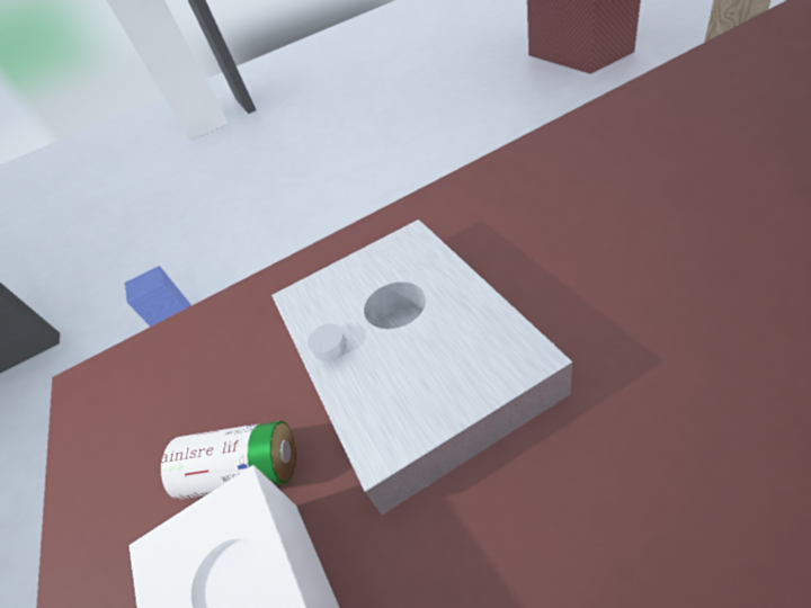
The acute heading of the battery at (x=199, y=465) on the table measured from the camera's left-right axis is 3 degrees.
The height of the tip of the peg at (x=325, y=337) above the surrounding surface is 0.8 centimeters.
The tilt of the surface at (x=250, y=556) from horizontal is 0 degrees.
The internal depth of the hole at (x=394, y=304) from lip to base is 2.5 centimeters.
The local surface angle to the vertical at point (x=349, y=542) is 90 degrees.
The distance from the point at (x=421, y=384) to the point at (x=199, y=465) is 12.2 centimeters.
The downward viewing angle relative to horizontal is 45 degrees.
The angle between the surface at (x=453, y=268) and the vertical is 90 degrees.
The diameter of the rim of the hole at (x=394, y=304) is 4.0 centimeters.
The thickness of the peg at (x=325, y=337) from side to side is 2.1 centimeters.
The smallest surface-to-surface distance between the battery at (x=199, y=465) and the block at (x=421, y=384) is 2.4 centimeters.
